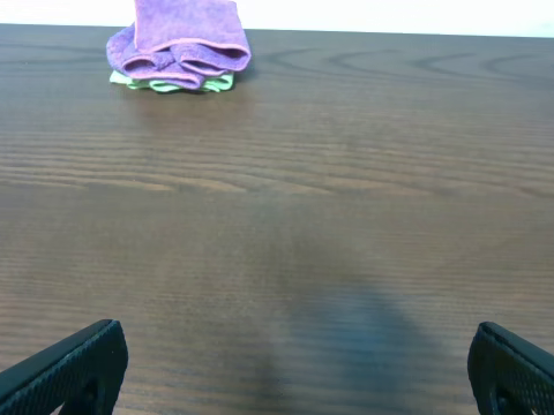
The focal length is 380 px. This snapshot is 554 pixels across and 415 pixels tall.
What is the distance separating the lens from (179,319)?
24.1 centimetres

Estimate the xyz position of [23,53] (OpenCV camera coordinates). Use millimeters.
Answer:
(-330, -201, 501)

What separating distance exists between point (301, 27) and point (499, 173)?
37.2 centimetres

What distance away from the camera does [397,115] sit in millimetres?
398

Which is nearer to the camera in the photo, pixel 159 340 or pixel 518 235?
pixel 159 340

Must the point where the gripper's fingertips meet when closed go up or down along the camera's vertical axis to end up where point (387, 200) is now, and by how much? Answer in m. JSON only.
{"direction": "up", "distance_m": 0.040}

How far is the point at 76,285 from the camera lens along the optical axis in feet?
0.85

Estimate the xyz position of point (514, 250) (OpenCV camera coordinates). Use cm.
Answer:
(17.9, 3.3, 27.3)

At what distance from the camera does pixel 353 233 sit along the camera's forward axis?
287 mm

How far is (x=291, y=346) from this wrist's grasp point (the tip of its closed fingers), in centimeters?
14.1

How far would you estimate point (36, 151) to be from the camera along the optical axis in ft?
1.18

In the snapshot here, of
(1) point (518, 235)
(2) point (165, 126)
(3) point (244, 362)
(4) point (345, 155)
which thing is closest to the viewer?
(3) point (244, 362)

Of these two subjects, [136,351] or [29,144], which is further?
[29,144]

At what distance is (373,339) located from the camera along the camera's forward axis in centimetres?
22.9

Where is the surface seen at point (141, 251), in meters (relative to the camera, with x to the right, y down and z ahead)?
(-0.099, 0.032, 0.278)

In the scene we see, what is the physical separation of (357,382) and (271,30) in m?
0.50

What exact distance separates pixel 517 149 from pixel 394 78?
167 millimetres

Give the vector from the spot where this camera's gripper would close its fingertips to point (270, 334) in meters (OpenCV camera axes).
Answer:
(-0.007, 0.045, 0.137)

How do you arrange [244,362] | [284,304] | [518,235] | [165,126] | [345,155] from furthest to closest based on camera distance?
1. [165,126]
2. [345,155]
3. [518,235]
4. [284,304]
5. [244,362]

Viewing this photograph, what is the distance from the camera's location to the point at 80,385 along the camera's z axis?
7.9 cm

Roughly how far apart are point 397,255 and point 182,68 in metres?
0.29

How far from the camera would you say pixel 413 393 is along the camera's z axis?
0.678 ft

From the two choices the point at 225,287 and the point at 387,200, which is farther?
the point at 387,200

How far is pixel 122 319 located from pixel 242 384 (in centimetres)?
8.8

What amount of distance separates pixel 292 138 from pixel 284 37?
0.802 feet

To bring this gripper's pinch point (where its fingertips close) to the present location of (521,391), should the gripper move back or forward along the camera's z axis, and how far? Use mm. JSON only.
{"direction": "back", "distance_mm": 23}

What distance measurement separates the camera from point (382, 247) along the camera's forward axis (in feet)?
0.91
